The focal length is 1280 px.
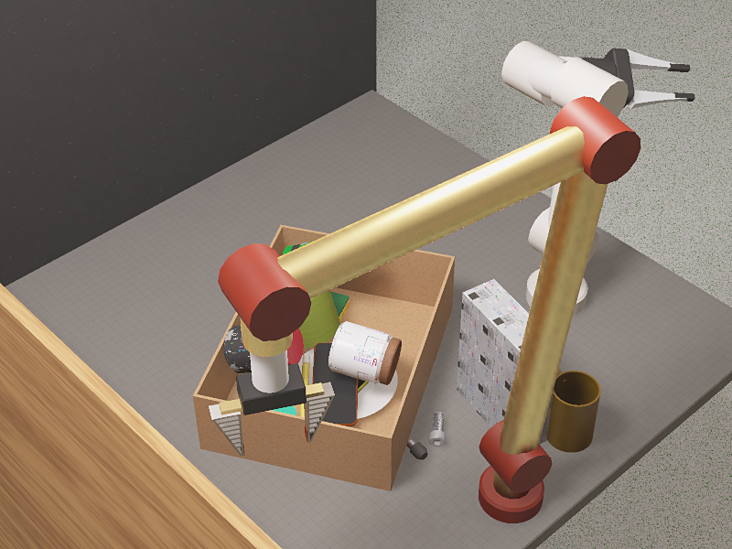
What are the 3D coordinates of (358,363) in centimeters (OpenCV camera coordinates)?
(-1.2, 13.5, 194.3)

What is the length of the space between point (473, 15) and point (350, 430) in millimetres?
2949

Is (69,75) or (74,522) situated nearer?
(74,522)

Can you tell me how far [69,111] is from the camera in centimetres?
212.5

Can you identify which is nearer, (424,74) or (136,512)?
(136,512)

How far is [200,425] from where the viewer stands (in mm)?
1911

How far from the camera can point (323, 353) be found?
2.025 m

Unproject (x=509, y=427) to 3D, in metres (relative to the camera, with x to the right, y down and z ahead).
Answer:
(0.196, 0.210, 1.754)

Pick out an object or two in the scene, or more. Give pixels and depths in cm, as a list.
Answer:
- mug [573, 419]: 189.1 cm
- jar [364, 353]: 193.9 cm

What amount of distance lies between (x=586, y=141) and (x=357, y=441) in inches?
24.06

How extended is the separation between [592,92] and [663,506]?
1.376 metres

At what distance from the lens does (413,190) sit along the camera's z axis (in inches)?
94.84

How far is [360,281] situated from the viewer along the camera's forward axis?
2182 millimetres

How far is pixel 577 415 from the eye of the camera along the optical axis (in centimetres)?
188.5

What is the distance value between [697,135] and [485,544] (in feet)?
8.095

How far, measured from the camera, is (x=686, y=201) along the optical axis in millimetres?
3746

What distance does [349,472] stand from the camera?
1887mm

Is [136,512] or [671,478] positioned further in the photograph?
[671,478]
